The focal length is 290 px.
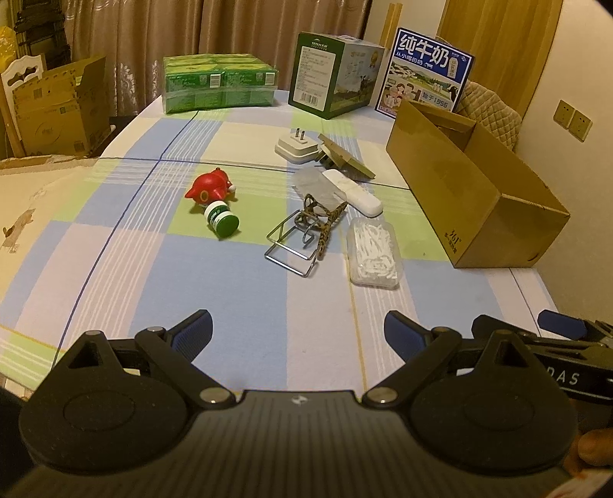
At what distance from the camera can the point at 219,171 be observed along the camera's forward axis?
1.227ft

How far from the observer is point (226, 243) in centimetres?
32.5

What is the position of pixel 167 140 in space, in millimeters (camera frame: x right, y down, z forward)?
(-248, -195, 473)

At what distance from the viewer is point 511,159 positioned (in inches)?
17.24

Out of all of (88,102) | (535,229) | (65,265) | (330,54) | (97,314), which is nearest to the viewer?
(97,314)

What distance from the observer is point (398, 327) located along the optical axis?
0.377ft

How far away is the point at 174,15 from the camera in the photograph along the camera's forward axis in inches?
42.57

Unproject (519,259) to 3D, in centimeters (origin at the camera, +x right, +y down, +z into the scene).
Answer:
(36.2, 2.6, 36.9)

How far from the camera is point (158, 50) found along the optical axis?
121.6cm

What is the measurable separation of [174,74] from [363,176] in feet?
1.482

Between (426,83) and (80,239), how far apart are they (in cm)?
84.3

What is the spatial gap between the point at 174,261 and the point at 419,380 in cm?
28.5

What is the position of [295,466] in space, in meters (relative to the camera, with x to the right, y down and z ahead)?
(-0.001, 0.040, 0.040)

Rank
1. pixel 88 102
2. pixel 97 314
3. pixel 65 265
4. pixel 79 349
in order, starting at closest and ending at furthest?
1. pixel 79 349
2. pixel 97 314
3. pixel 65 265
4. pixel 88 102

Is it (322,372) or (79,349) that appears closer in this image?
(79,349)

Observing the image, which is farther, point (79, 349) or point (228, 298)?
point (228, 298)

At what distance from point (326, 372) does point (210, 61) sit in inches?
28.55

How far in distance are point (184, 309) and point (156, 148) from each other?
0.340m

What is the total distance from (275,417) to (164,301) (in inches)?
9.52

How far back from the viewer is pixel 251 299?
27.9 cm

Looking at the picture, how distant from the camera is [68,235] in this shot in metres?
0.284

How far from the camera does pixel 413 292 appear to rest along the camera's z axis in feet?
1.048

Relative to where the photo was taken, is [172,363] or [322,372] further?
[322,372]
